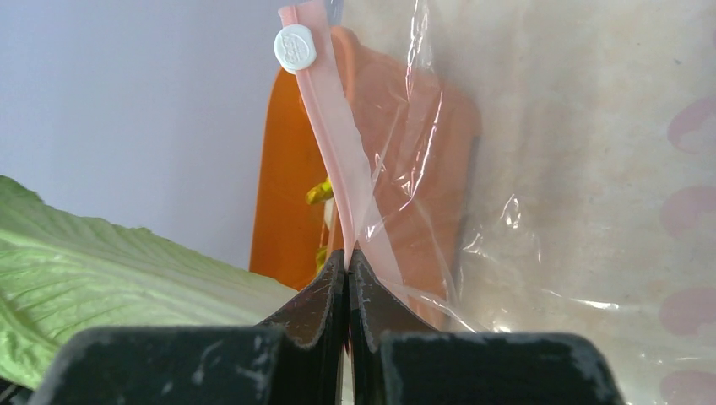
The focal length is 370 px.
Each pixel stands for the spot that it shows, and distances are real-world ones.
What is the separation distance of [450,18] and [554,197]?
26.9 centimetres

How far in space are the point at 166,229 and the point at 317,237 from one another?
31.1cm

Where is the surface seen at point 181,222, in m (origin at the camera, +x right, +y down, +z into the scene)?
(-0.339, 0.033, 0.700)

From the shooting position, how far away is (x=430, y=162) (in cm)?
39.0

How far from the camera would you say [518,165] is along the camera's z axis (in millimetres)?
344

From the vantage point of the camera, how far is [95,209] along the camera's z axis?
0.636m

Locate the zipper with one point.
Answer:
(324, 126)

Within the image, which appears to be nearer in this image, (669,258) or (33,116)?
(669,258)

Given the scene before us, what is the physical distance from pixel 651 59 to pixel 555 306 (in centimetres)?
19.6

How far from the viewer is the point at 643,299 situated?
245 millimetres

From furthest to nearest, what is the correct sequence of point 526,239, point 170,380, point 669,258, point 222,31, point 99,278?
point 222,31 > point 526,239 > point 669,258 > point 99,278 > point 170,380

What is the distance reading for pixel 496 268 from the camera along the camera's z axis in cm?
35.4

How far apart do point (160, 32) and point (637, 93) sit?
722mm

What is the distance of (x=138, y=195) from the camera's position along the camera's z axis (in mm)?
662

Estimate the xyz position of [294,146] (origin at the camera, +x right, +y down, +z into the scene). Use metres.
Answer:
(-0.098, -0.090, 0.561)

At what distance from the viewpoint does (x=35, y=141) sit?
590mm

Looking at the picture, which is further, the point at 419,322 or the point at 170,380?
the point at 419,322

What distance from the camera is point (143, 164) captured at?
2.170 ft
